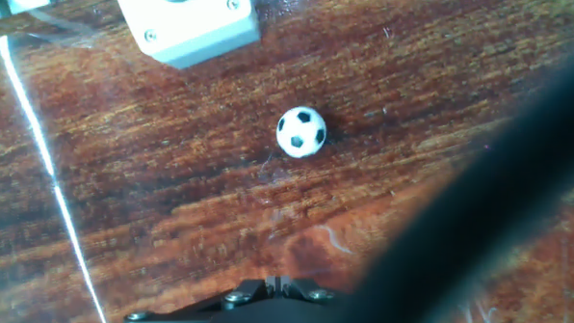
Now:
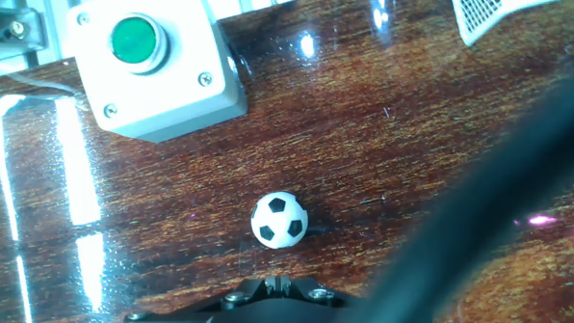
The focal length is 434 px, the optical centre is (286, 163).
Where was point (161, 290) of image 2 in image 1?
[195, 199]
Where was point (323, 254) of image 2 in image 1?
[333, 160]
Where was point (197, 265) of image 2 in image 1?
[225, 176]
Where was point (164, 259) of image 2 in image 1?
[195, 173]
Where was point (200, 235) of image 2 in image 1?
[226, 150]
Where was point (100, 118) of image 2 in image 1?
[142, 42]
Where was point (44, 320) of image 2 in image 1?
[93, 232]
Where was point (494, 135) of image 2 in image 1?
[479, 49]
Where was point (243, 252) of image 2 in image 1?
[264, 163]
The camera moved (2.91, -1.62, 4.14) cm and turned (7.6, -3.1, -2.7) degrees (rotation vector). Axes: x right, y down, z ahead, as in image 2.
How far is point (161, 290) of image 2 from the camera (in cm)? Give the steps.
In image 1: (195, 199)
Lens distortion: small
Without the rotation = (195, 199) rotated by (-7.6, 3.1, 2.7) degrees = (215, 253)
Parallax in x = 215 - 161 = 54 px
Pixels from centre = 215 - 286 = -71 px
Depth = (focal length * move right - pixels from centre * move ahead) / parallax = (434 * 2.91 - (-71) * 4.14) / 54 = (1262.94 - (-293.94)) / 54 = 1556.88 / 54 = 28.8 cm
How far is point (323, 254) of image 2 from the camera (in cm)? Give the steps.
In image 1: (333, 160)
Lens distortion: small
Without the rotation = (333, 160) rotated by (-7.6, 3.1, 2.7) degrees = (356, 221)
Parallax in x = 356 - 323 = 33 px
Pixels from centre = 356 - 286 = 70 px
Depth = (focal length * move right - pixels from centre * move ahead) / parallax = (434 * 2.91 - 70 * 4.14) / 33 = (1262.94 - 289.8) / 33 = 973.14 / 33 = 29.5 cm
